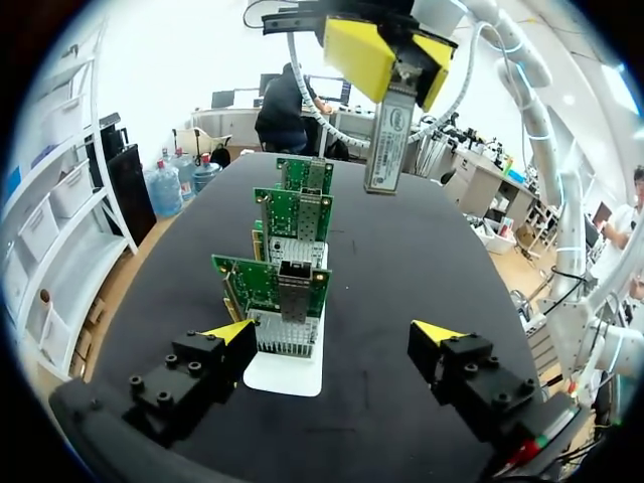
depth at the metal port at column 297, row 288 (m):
0.10
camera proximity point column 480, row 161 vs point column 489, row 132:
point column 480, row 161
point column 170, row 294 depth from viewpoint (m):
0.22
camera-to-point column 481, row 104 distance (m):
1.91
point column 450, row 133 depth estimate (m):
1.68
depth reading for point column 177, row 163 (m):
1.38
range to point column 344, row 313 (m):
0.26
